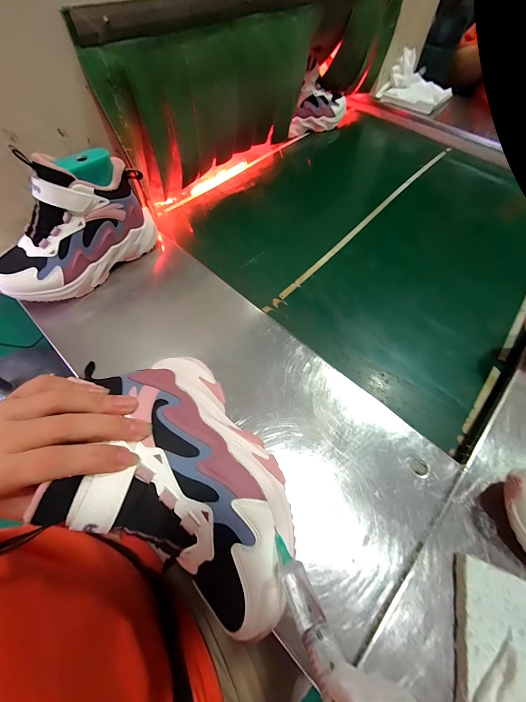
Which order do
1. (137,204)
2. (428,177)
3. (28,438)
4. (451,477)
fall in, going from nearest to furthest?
1. (28,438)
2. (451,477)
3. (137,204)
4. (428,177)

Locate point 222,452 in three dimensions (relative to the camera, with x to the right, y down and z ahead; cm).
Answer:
(-3.2, 8.0, 22.2)

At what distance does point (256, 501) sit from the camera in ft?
0.669

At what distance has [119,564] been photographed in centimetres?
31.5

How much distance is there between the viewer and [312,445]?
307mm

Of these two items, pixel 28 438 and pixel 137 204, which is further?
pixel 137 204

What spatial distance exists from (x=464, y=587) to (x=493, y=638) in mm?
33

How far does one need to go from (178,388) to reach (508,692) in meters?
0.327

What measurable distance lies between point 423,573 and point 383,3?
1042mm

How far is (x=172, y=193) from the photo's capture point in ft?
1.694

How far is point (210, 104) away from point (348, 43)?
1.380 ft

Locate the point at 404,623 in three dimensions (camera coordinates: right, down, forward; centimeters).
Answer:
(11.9, 23.0, 23.8)

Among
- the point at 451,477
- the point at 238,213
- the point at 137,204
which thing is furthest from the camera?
the point at 238,213

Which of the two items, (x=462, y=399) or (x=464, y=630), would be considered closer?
(x=464, y=630)

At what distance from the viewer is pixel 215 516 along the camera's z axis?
0.198m

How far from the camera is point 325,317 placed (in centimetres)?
45.5

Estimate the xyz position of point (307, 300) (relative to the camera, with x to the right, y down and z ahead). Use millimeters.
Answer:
(73, -84, 466)

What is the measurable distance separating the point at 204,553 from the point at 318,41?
94.7 cm

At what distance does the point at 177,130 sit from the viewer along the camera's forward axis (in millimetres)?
469

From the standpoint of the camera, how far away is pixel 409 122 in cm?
79.0

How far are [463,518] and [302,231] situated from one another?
93.3 centimetres

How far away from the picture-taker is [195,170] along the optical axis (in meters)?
0.531

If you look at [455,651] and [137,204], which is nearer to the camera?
[455,651]
